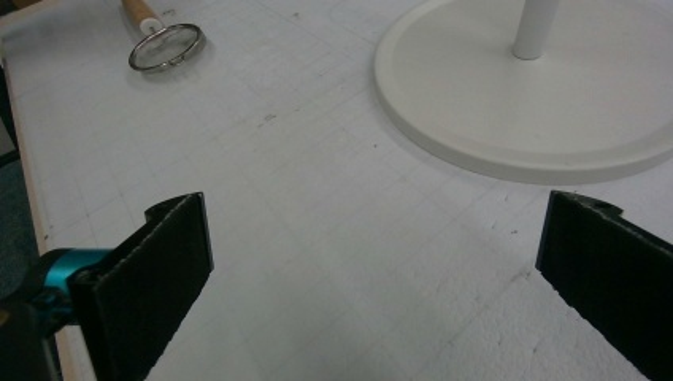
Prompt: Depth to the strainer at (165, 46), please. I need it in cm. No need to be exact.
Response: 34 centimetres

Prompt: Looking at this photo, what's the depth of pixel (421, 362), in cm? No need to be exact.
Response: 14 centimetres

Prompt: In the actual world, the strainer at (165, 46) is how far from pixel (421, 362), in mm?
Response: 355 millimetres

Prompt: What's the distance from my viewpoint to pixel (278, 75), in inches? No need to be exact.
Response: 11 inches

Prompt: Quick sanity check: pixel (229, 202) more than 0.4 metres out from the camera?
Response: No

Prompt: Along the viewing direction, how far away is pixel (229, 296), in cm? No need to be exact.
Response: 17 centimetres

